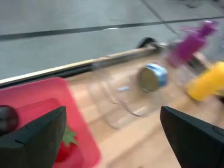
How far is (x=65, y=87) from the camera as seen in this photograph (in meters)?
0.309

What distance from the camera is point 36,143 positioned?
0.064 meters

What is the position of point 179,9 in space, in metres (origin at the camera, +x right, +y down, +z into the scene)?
(1.628, -1.806, 3.777)

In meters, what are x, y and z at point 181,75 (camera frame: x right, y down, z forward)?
(0.272, -0.032, 0.612)

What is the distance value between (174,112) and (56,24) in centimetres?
199.5

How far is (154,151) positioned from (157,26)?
2830 mm

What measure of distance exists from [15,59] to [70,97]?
1.303 m

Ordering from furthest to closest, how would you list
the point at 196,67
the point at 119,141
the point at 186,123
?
1. the point at 196,67
2. the point at 119,141
3. the point at 186,123

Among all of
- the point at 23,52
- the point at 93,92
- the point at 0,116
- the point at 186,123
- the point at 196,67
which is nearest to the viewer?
the point at 186,123

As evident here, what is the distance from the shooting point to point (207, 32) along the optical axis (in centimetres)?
51.5

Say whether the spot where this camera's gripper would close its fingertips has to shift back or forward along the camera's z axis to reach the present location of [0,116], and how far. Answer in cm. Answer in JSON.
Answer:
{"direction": "forward", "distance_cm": 13.4}

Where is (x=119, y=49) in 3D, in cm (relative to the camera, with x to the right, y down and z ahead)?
(9.7, -44.8, 199.2)

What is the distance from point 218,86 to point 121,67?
301 mm

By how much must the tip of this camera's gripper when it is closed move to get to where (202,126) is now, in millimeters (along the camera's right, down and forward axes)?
(43, 1, -32)

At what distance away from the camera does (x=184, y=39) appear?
562mm

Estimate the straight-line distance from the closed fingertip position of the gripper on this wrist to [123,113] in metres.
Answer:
0.302

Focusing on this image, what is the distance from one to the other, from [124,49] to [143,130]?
1.740 meters

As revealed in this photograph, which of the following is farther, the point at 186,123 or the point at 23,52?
the point at 23,52

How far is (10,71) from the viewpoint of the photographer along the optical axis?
4.012 feet

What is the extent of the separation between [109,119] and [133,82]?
0.519 feet

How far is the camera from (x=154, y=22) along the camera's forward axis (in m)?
2.872

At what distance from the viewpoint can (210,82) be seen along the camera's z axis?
493mm

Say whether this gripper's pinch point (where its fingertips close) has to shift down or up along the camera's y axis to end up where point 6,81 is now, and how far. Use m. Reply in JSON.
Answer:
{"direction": "up", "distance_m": 0.026}

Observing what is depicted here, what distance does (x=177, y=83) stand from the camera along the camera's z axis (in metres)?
0.573

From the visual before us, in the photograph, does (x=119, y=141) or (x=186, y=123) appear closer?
(x=186, y=123)

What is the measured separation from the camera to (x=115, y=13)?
2.514 metres

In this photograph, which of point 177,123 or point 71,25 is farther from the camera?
point 71,25
